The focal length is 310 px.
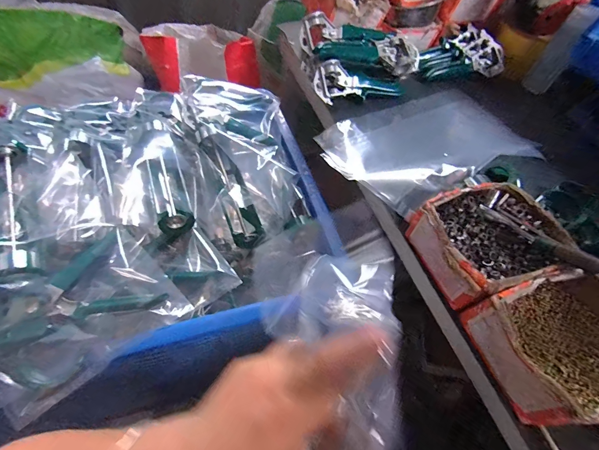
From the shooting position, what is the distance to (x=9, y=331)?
365 millimetres

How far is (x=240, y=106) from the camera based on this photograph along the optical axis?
2.249 ft

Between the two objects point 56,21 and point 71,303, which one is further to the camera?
point 56,21

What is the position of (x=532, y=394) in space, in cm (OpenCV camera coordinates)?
(24.4, 17.7, 32.9)

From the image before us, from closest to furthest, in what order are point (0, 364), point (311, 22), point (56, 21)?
point (0, 364)
point (311, 22)
point (56, 21)

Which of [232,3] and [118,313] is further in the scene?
[232,3]

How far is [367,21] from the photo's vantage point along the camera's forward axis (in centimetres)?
64.0

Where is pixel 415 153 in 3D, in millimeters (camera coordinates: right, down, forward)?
(215, -133, 585)

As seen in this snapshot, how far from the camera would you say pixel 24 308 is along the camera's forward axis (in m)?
0.382

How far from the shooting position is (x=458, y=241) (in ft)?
1.353

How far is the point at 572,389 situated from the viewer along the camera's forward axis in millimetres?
342

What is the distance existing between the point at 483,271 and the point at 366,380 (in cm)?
26.6

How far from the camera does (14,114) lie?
61.0 centimetres

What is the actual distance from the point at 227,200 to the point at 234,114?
207 mm

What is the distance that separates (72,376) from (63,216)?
0.228 metres

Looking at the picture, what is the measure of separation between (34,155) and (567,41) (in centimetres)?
105.3

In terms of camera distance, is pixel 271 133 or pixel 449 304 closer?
pixel 449 304

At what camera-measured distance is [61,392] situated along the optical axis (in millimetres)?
368

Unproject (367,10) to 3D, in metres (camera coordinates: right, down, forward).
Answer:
(0.135, -0.427, 0.627)

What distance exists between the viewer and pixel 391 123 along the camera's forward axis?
0.636 meters

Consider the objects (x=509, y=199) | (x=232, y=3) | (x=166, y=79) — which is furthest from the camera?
(x=232, y=3)

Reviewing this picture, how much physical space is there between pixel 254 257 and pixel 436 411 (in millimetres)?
609

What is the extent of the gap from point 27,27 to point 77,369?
72.2 cm
